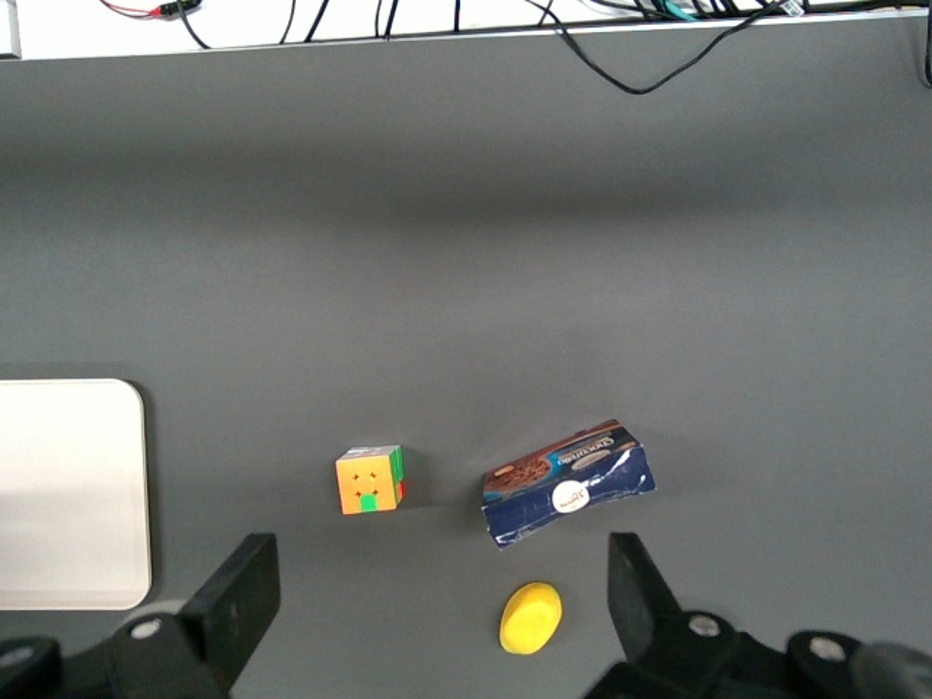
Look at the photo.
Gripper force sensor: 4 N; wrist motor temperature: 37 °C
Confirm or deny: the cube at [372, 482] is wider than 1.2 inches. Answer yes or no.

Yes.

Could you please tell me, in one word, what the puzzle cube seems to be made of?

Plastic.

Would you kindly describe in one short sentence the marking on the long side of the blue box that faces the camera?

It has a round white spot on a dark blue background.

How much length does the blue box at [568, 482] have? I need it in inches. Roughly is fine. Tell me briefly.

6 inches, roughly.

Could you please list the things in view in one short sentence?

There is a puzzle cube, a blue box with biscuits pictured on it, a yellow oval object, a white tray-like object, some cables and two black gripper parts on a grey surface.

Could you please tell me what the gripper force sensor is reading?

It reads 4 N.

